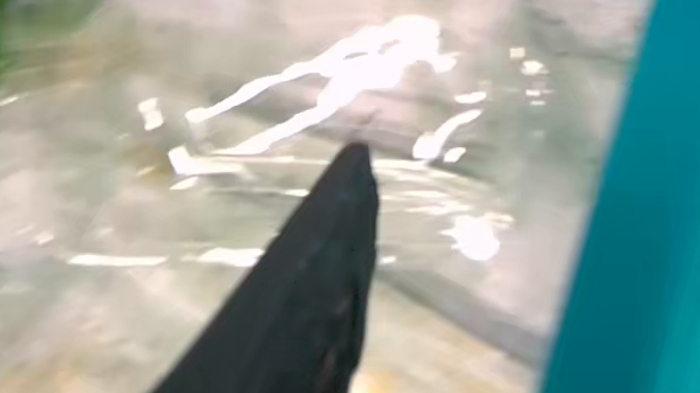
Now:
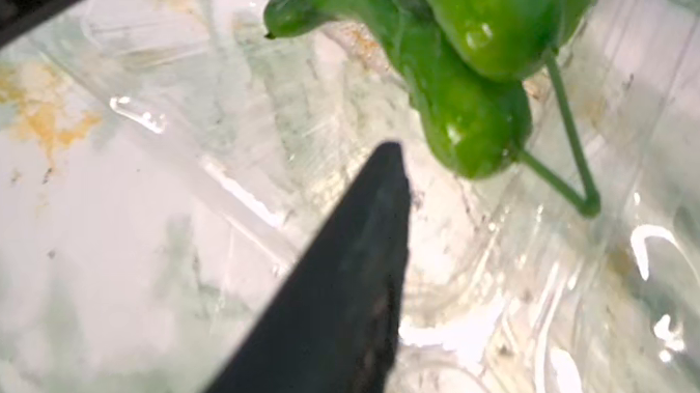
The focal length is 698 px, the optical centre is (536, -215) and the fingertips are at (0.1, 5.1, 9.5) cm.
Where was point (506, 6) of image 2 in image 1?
out of view
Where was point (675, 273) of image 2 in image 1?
[216, 138]
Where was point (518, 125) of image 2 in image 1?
out of view
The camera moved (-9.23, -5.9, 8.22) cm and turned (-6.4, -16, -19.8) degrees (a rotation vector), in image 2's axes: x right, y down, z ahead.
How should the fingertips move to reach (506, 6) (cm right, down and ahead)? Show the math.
In image 1: out of view, so can't triangulate
Estimated depth ≈ 12.5 cm
Right of the camera ≈ -0.5 cm
Down from the camera ≈ 3.7 cm
From the fingertips = (right, down, depth) - fingertips = (-0.5, 3.7, 12.5) - (0.1, 5.1, 9.5) = (-0.6, -1.4, 3.0) cm
Between the fingers? no
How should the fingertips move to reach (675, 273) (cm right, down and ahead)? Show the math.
In image 1: (216, 138)
Lens distortion: small
Corrected for the turn = (216, 138) rotated by (6.4, 16, 19.8) degrees = (362, -62)
Shift in y = -62 - 273 = -335 px
Pixels from centre = -62 - (-215) = 153 px
Depth = (focal length * move down - pixels from centre * move ahead) / shift = (698 * (-5.9) - 153 * 8.22) / (-335) = (-4118.2 - 1257.66) / (-335) = -5375.86 / (-335) = 16.0 cm
Right of the camera ≈ 3.2 cm
Down from the camera ≈ 10.4 cm
From the fingertips = (right, down, depth) - fingertips = (3.2, 10.4, 16.0) - (0.1, 5.1, 9.5) = (3.1, 5.3, 6.5) cm
Between the fingers? no
